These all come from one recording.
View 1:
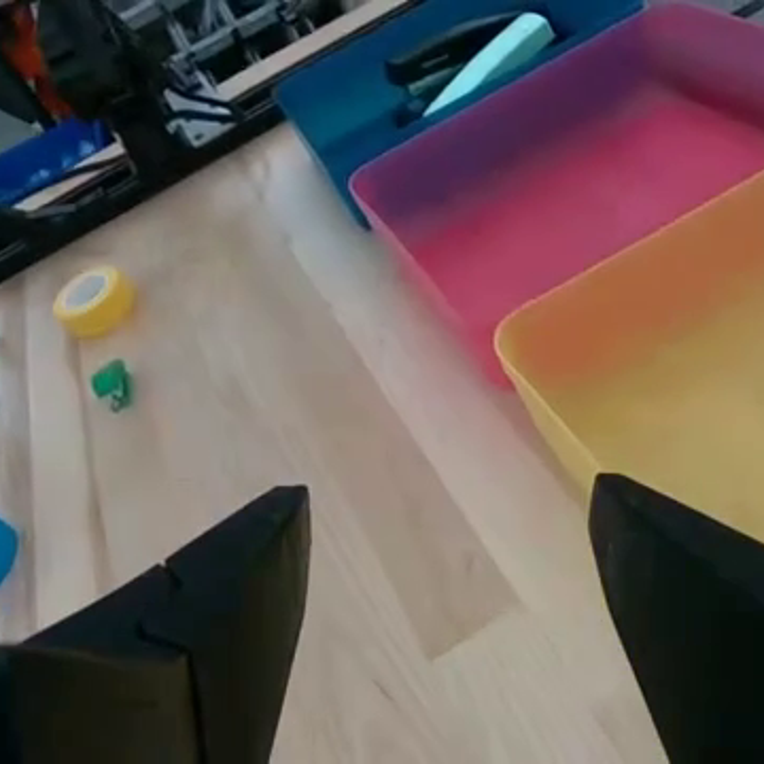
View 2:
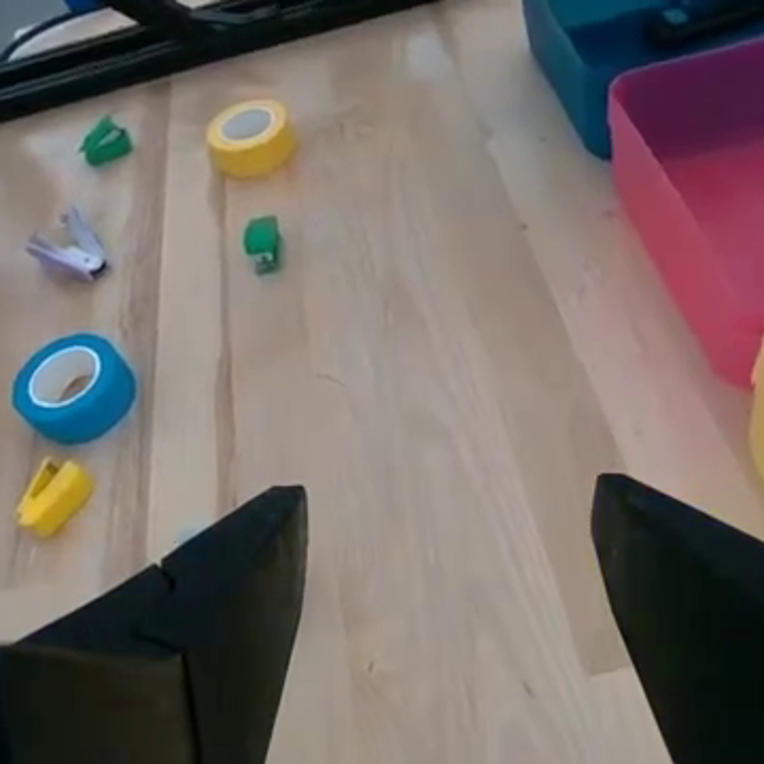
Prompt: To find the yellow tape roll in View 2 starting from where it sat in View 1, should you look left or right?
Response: right

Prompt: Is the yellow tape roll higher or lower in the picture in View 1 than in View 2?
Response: lower

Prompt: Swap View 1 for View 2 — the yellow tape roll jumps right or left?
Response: right

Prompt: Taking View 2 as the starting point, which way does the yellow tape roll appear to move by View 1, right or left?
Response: left

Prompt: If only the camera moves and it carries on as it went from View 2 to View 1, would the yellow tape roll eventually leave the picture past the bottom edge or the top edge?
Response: the bottom edge

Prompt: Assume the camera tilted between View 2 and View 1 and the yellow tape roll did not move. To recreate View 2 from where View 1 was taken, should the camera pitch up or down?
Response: down

